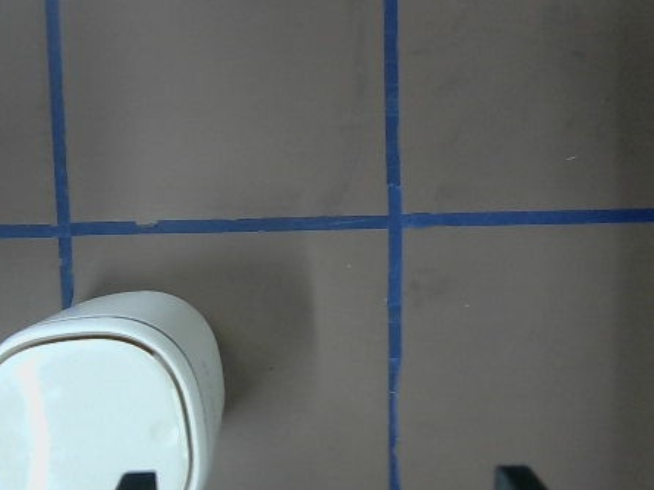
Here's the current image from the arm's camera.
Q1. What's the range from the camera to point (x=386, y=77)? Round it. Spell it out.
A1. forty-eight centimetres

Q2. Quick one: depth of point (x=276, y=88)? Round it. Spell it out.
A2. forty-eight centimetres

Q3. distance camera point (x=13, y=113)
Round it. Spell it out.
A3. forty-eight centimetres

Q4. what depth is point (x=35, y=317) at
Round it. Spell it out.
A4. forty-nine centimetres

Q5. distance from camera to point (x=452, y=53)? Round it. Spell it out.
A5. forty-eight centimetres

